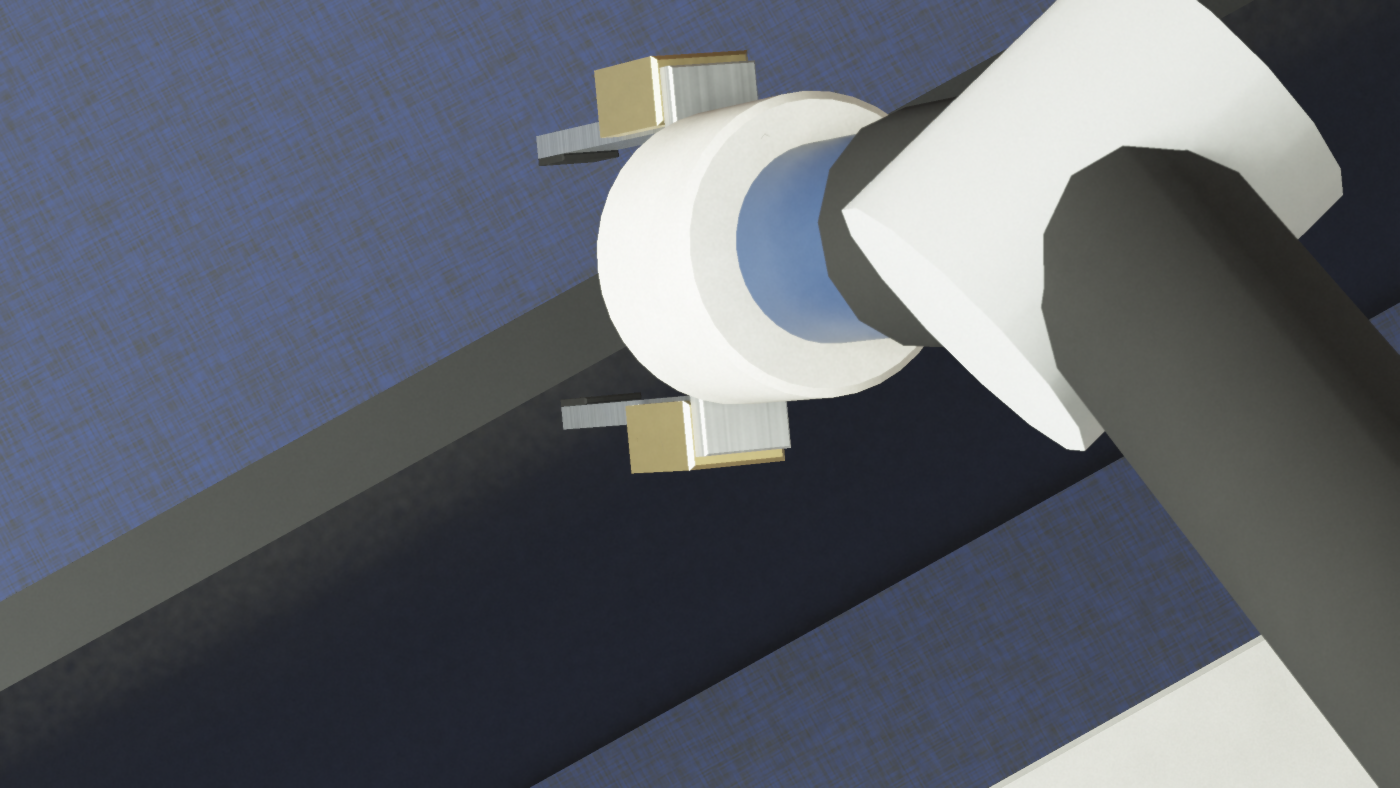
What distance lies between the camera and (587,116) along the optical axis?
2252 mm

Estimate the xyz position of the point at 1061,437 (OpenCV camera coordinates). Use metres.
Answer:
(0.068, 0.008, 0.909)

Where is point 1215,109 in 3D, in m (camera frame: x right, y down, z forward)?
(0.094, -0.052, 0.878)

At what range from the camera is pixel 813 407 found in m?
1.52

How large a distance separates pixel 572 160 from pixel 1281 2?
232 mm

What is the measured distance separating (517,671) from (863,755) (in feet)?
1.55

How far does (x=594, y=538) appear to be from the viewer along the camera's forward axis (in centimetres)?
153.2

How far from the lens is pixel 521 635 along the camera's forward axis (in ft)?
5.46

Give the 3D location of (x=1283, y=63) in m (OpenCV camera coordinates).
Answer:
(0.165, -0.093, 1.366)

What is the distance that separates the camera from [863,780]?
2203mm

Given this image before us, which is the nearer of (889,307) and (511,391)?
(889,307)

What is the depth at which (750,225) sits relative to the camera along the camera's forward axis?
1.00 metres

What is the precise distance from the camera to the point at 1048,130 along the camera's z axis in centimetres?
88.0

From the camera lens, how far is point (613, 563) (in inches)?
63.58

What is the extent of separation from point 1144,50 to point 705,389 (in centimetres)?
19.0

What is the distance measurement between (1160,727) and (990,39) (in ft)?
2.71

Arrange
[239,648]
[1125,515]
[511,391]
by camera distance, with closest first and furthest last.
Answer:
[511,391] < [239,648] < [1125,515]

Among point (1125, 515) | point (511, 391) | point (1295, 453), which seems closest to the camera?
point (1295, 453)

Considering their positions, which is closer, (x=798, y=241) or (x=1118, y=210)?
(x=1118, y=210)

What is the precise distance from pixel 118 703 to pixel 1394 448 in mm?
609

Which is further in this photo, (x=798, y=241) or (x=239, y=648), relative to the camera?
(x=239, y=648)

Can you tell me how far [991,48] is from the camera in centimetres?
225.6

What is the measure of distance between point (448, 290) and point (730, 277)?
123.6cm
